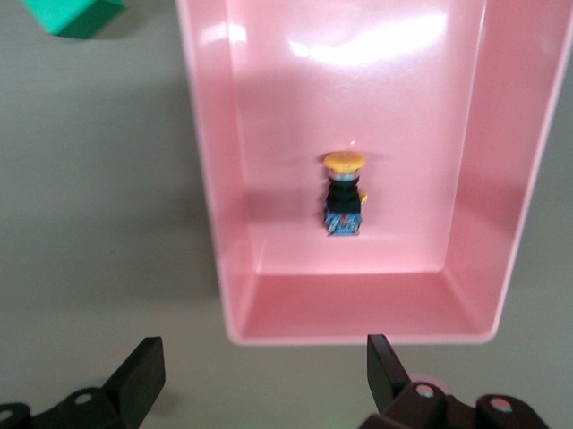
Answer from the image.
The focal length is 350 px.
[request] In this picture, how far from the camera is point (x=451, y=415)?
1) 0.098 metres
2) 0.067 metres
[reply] 1
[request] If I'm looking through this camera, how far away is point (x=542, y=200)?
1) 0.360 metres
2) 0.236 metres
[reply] 1
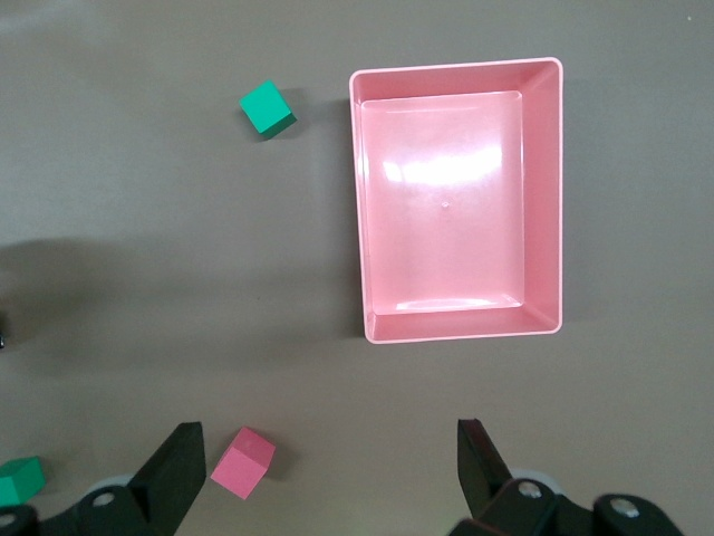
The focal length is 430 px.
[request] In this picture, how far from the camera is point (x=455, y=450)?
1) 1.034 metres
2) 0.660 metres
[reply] 2
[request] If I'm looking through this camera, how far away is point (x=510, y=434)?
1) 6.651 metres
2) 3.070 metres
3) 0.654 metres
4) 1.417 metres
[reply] 3
